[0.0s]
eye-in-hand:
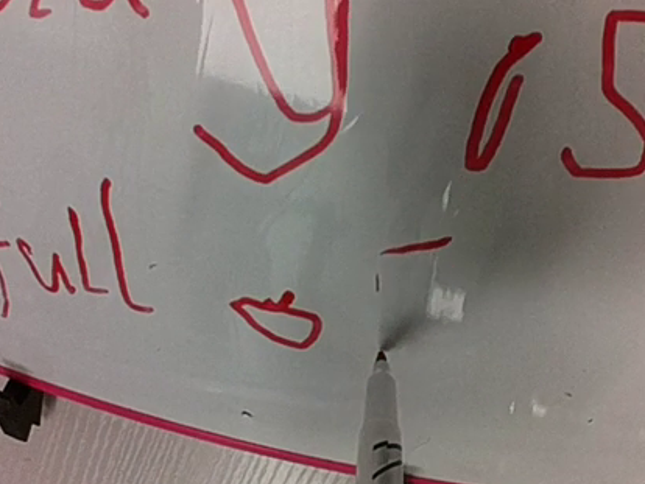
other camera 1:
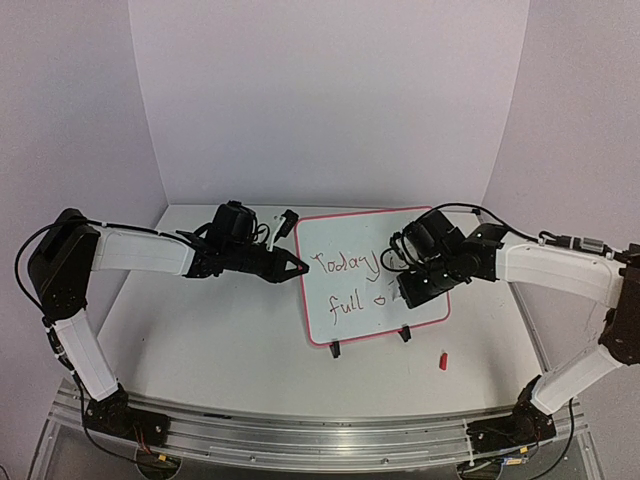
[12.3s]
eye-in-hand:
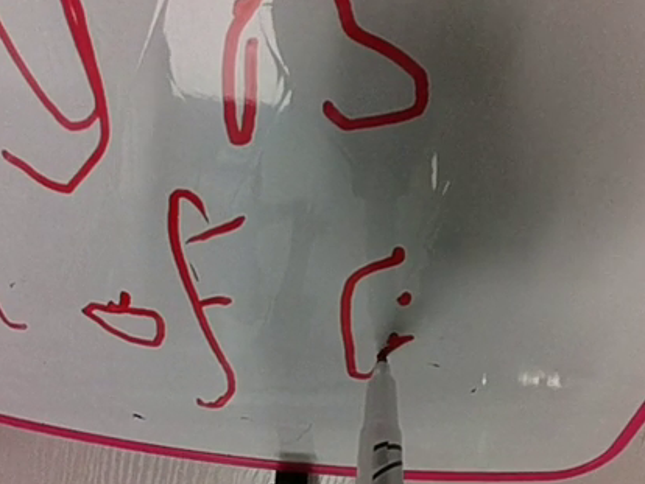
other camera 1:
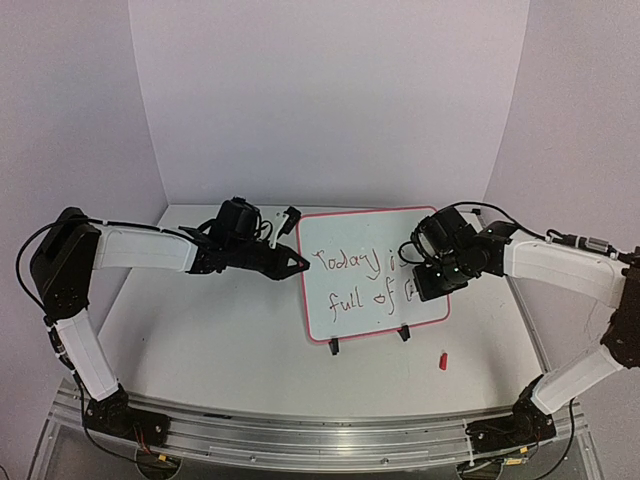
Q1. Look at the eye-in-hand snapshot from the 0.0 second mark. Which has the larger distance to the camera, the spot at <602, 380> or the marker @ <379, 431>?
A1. Looks like the spot at <602, 380>.

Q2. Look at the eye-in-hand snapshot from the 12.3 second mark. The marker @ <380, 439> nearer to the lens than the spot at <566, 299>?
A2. yes

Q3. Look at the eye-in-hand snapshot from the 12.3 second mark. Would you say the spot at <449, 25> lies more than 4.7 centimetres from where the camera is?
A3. yes

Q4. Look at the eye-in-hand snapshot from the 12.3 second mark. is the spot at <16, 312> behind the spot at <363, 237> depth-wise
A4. yes

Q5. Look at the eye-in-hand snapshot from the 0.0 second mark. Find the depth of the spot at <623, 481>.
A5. Close to 18 centimetres.

